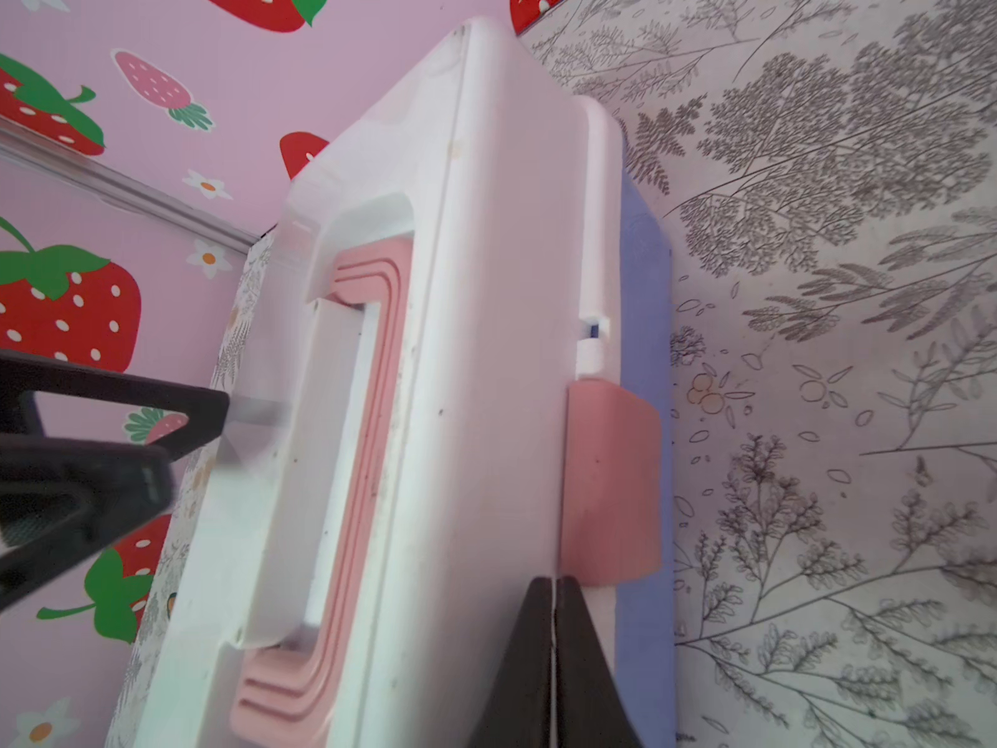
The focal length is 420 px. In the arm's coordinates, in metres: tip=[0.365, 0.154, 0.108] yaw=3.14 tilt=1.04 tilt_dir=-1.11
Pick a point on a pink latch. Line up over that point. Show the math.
Pink latch: at (608, 479)
Spot straight below the gripper: (616, 594)
Error right in the image ≈ 0.012 m
Error up in the image ≈ 0.026 m
Image right, in the arm's axes = (cos(yaw), sin(yaw)) = (cos(3.14), sin(3.14)) = (-1.000, 0.002)
Image up, in the arm's axes = (-sin(yaw), cos(yaw)) = (-0.002, -1.000)
Move = error right × image right + error up × image up = 0.012 × (-1.000, 0.002) + 0.026 × (-0.002, -1.000) = (-0.012, -0.026) m
Goal = tip + move = (0.365, 0.154) + (-0.012, -0.026) = (0.353, 0.128) m
Length of the move = √((-0.012)² + (-0.026)²) = 0.029 m
Lined up already (within 0.02 m)? 0.029 ≥ 0.02, so no
